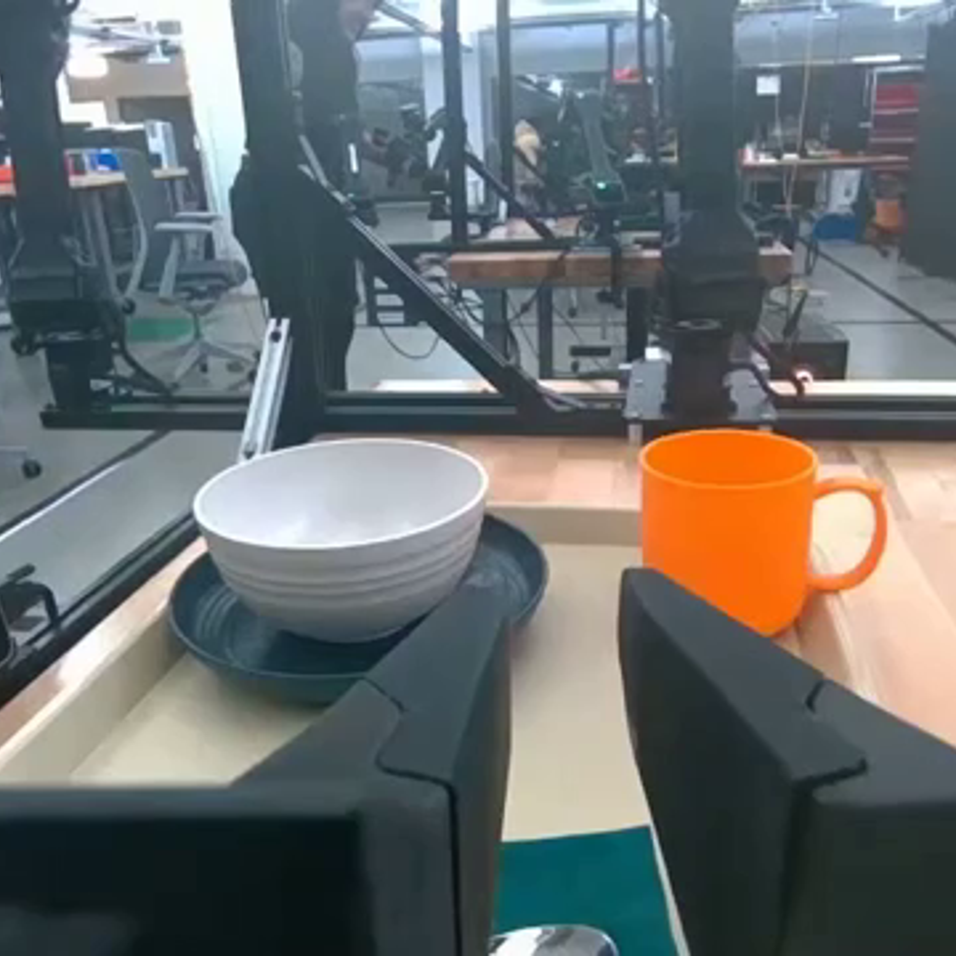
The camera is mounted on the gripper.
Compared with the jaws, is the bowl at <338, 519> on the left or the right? Left
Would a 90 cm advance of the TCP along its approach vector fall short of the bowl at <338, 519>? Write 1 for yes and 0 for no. 0
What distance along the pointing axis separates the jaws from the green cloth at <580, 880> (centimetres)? 12.7 cm
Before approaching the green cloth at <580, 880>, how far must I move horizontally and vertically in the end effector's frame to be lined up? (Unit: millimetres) Right by 18 mm and down by 176 mm
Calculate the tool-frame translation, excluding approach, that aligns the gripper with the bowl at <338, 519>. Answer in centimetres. Left by 10.5 cm and down by 14.6 cm
